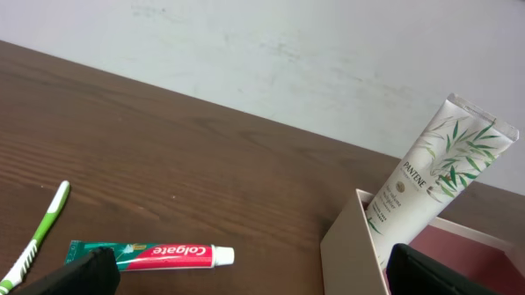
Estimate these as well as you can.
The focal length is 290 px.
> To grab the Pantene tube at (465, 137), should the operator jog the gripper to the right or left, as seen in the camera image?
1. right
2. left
1. right
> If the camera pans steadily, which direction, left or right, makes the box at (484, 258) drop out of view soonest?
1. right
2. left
2. left
